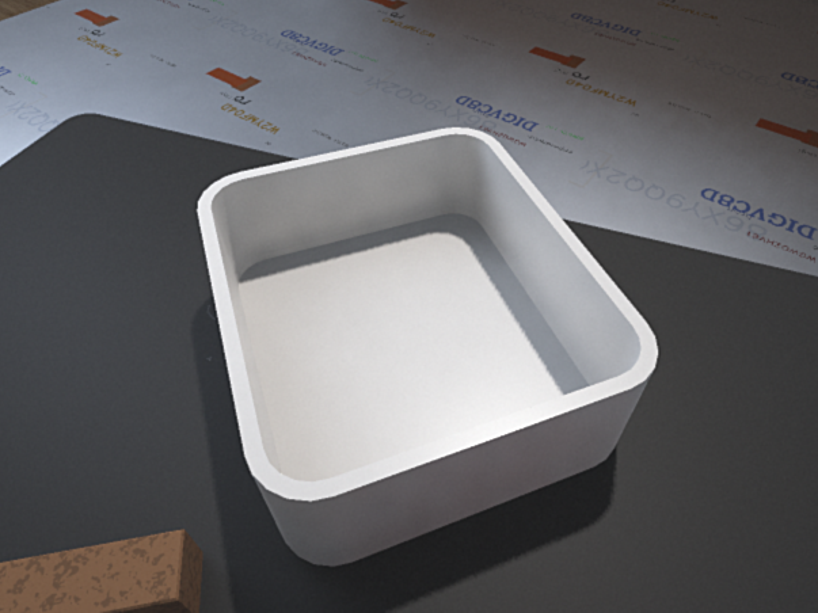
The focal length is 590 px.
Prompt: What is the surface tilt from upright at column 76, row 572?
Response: 90 degrees

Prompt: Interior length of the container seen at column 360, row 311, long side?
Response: 17.0 cm

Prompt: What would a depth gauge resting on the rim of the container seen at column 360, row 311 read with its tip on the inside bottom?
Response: 5.7 cm

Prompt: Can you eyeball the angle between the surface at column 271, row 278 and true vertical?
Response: 90 degrees

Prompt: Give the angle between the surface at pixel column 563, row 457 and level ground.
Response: 90 degrees

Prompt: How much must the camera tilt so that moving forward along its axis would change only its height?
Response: 41 degrees

